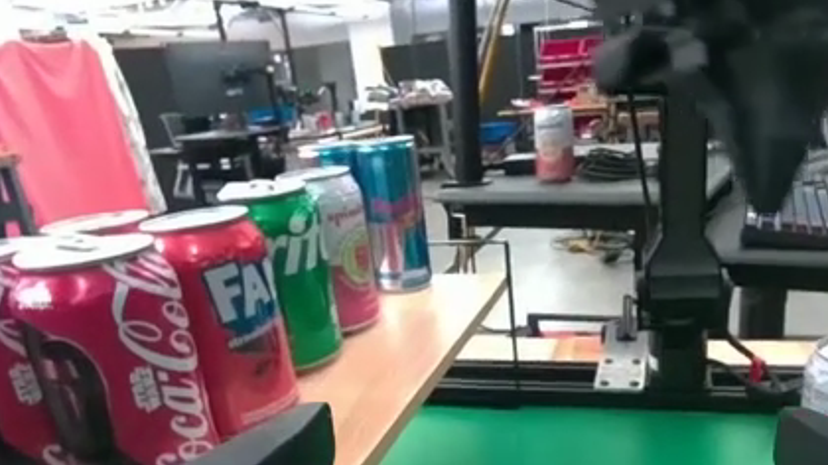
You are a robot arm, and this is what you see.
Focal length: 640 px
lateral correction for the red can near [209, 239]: Left
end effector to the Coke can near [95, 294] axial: 14.8 cm
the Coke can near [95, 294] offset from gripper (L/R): 17.4 cm left
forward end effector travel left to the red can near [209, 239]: 21.5 cm
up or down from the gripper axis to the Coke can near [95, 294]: Down
